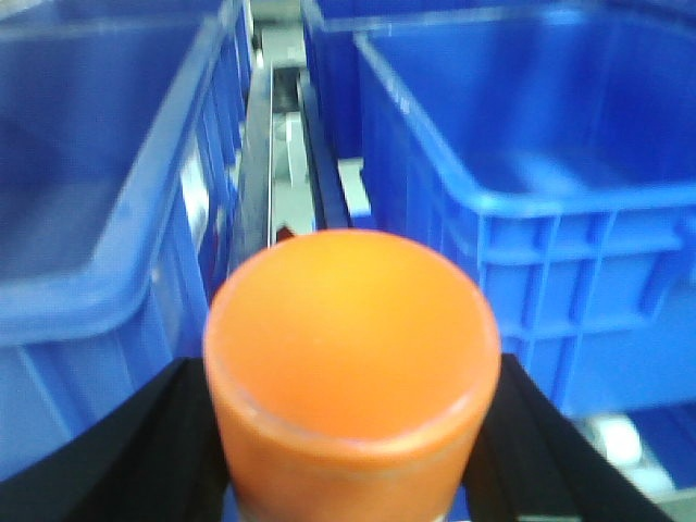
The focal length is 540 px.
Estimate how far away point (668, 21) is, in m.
0.567
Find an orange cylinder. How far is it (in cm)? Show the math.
Position in the image: (350, 326)
Endpoints: (207, 375), (498, 375)
Apparent span = 498 − 207 = 291 px
Real span ≈ 4.3 cm
Distance = focal length × real span / apparent span = 540 × 4.3 / 291 = 8.0 cm
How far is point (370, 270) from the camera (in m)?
0.094
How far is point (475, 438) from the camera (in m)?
0.086
